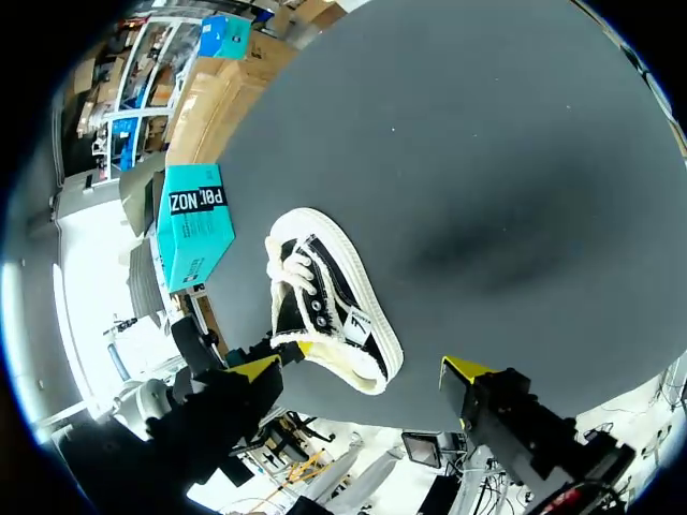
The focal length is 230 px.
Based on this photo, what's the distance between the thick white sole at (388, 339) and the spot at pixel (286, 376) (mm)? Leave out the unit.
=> 328
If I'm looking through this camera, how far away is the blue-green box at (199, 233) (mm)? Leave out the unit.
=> 378
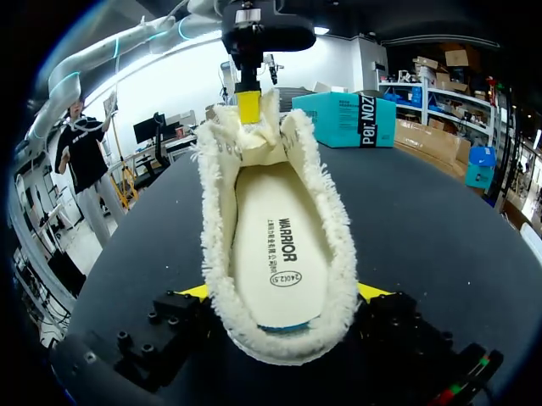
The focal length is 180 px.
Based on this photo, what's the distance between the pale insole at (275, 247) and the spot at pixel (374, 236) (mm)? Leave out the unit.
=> 100
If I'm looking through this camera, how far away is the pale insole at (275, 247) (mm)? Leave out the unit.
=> 106
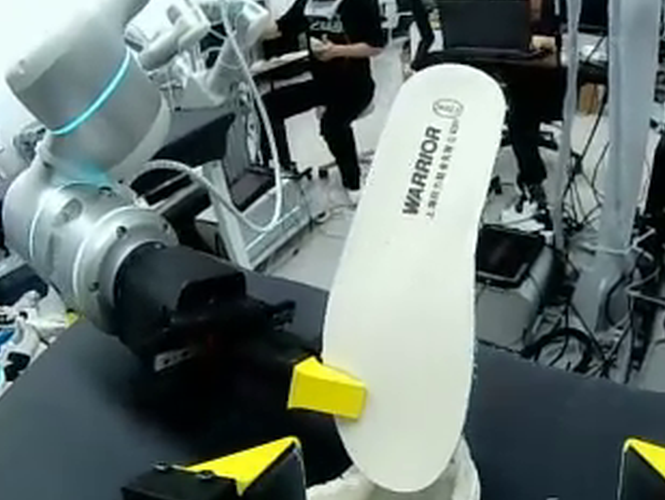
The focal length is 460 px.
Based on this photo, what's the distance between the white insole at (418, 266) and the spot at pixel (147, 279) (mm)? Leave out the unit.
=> 175
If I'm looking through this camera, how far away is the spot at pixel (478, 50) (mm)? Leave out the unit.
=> 1554
